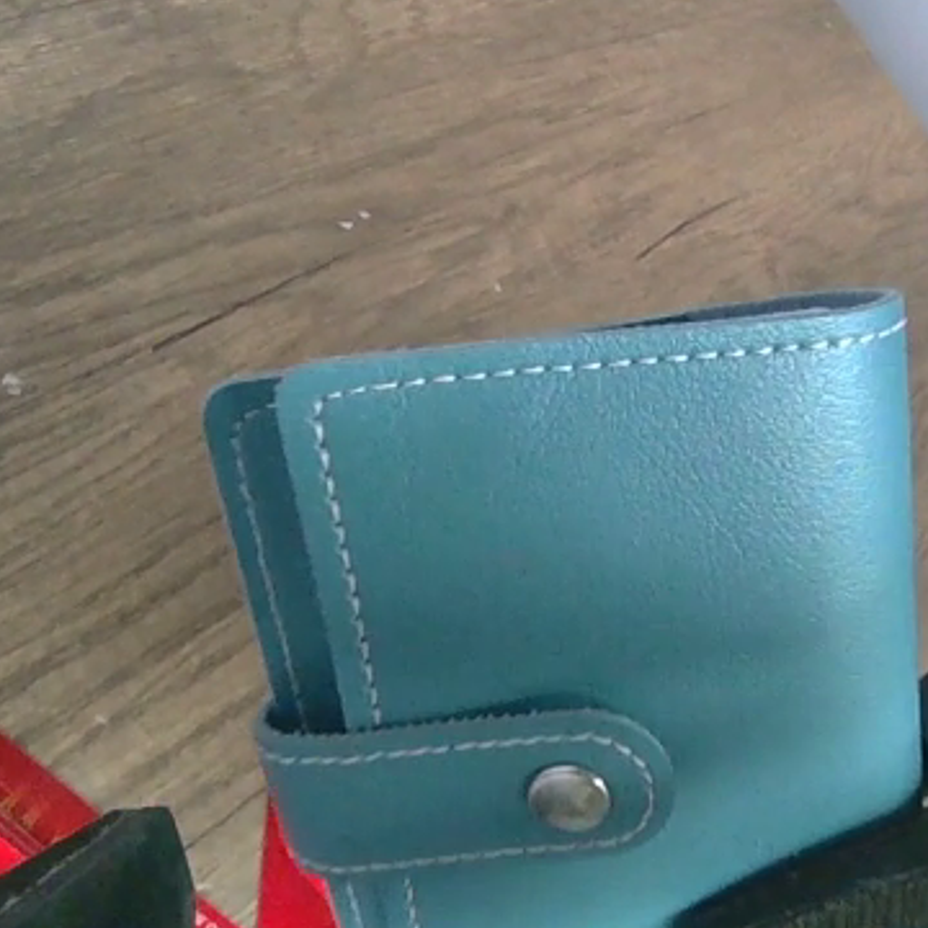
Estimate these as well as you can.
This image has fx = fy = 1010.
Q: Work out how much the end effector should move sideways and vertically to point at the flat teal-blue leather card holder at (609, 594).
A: 0.2 cm left, 1.3 cm up
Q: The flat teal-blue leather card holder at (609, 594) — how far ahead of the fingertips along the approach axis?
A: 2.8 cm
